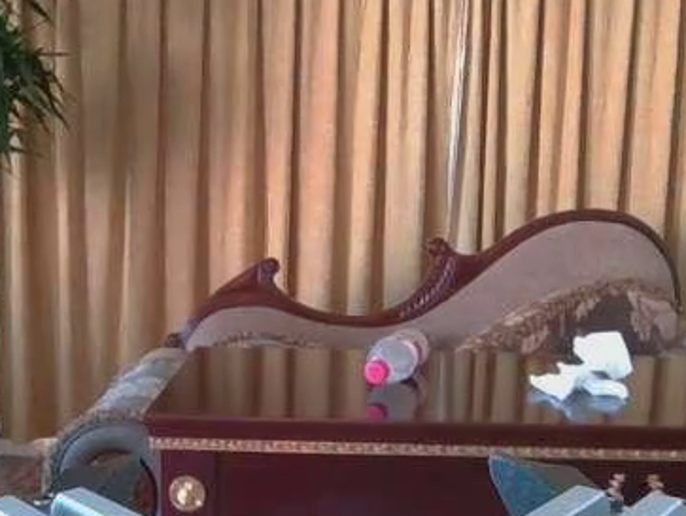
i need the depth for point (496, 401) Roughly 0.992 m from the viewpoint.
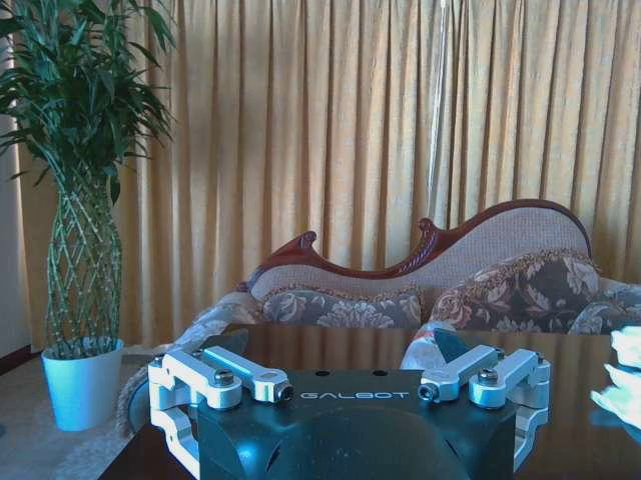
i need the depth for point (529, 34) Roughly 2.367 m from the viewpoint.
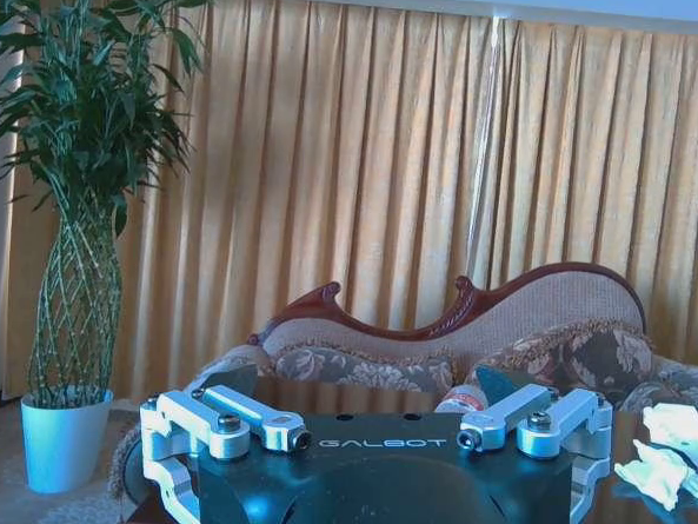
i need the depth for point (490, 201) Roughly 2.548 m from the viewpoint.
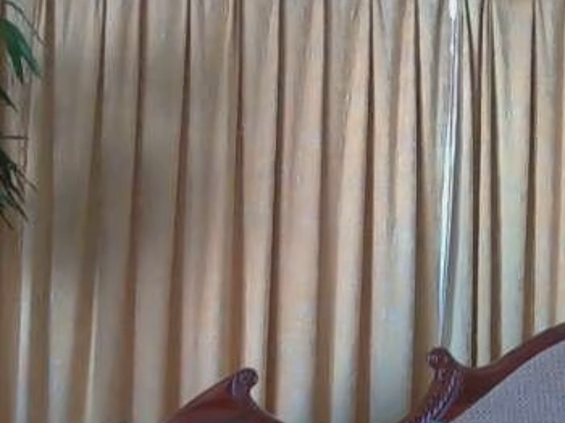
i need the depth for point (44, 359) Roughly 2.320 m from the viewpoint.
